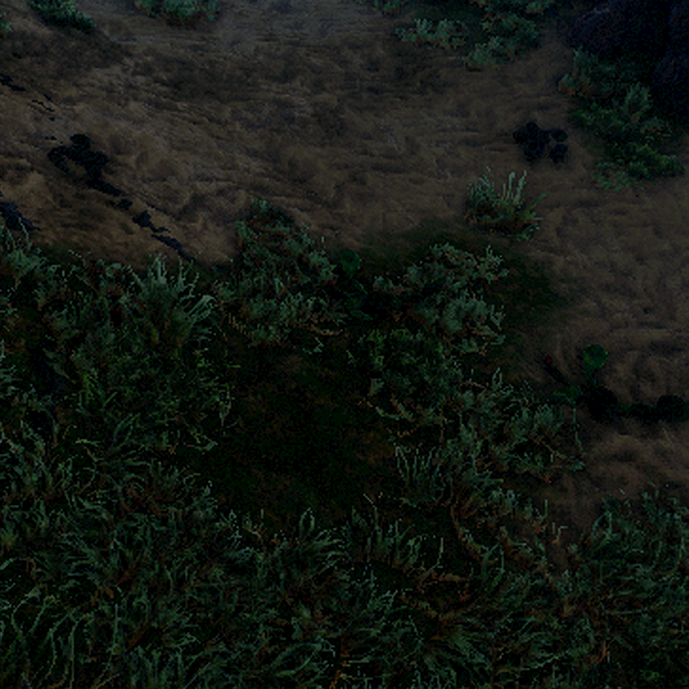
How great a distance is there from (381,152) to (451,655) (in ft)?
15.7

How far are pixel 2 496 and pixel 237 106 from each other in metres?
4.82

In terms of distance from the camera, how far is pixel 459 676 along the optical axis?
2.05m

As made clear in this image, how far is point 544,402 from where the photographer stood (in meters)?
3.59

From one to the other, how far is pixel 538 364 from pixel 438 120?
3.80 meters

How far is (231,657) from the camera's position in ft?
5.63

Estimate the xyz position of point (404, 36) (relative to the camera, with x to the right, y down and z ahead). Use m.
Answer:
(0.81, -4.09, 8.14)

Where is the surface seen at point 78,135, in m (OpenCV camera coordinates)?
(-1.63, -1.29, 3.85)

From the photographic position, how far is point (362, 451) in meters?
2.77

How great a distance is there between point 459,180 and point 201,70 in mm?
2864

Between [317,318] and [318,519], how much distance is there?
144 cm

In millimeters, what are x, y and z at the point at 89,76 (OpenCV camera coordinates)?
(-2062, -2180, 5099)

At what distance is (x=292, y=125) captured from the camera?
580cm

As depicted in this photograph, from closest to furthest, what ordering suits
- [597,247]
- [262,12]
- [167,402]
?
[167,402]
[597,247]
[262,12]

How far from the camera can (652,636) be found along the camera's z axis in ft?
7.78

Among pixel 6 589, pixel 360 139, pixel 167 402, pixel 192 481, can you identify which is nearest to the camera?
pixel 6 589

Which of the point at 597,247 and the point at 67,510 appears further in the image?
the point at 597,247

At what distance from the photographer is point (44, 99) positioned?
163 inches

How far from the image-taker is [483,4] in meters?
8.95

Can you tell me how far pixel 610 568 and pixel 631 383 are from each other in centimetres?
170

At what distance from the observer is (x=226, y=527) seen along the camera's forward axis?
211 centimetres

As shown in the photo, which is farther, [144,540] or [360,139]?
[360,139]

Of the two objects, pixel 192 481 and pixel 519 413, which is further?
pixel 519 413
